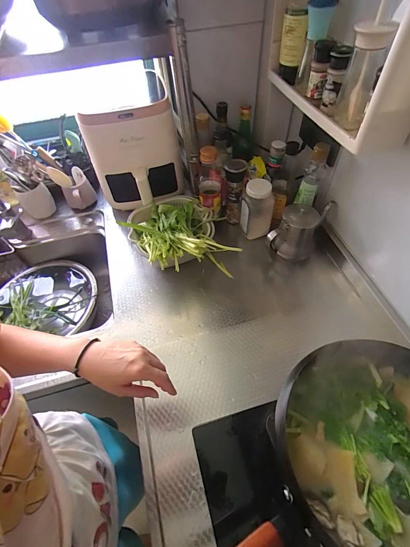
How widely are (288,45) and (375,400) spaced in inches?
27.75

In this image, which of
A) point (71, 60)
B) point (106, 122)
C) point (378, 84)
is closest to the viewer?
point (378, 84)

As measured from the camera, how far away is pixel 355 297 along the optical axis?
683 mm

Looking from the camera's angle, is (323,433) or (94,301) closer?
(323,433)

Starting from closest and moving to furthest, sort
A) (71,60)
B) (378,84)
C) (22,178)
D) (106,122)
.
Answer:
(378,84), (71,60), (106,122), (22,178)

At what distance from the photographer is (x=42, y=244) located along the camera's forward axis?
85.5cm

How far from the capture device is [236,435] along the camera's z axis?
0.520 meters

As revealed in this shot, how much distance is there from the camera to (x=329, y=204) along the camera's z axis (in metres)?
0.708

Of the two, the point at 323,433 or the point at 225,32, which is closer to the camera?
the point at 323,433

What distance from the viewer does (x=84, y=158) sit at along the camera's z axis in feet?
2.861

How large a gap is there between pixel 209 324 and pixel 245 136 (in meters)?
0.547

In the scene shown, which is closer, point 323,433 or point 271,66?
point 323,433

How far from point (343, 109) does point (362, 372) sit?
0.483 meters

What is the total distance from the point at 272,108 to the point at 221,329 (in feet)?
2.185

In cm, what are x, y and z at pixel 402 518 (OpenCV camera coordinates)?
(26.1, 32.4, 36.0)

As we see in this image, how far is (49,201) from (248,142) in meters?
0.644

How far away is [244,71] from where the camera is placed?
2.606 ft

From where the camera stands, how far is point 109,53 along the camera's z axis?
1.718 ft

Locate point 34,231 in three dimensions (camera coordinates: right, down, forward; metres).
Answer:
(-0.523, -0.127, 0.866)

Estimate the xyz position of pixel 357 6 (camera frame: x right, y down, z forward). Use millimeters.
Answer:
(352, -613, 647)

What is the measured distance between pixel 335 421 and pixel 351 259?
1.358 ft

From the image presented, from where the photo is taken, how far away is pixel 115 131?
26.62 inches

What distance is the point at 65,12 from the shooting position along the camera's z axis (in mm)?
497
